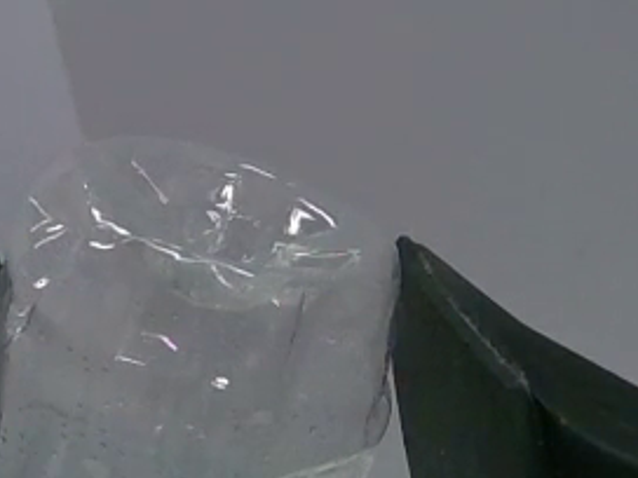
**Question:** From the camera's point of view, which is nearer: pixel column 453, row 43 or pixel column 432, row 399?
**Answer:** pixel column 432, row 399

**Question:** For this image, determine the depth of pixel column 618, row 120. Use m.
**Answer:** 0.444

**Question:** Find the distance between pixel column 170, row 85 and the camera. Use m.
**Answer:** 0.574

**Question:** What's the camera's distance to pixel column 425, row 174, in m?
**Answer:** 0.514

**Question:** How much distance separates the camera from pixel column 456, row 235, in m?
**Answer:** 0.520

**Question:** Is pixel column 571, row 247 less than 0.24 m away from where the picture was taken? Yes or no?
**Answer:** No.

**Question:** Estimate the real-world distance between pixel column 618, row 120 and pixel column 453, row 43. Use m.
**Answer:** 0.087

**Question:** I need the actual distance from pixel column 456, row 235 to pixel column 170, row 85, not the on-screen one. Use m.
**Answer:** 0.200

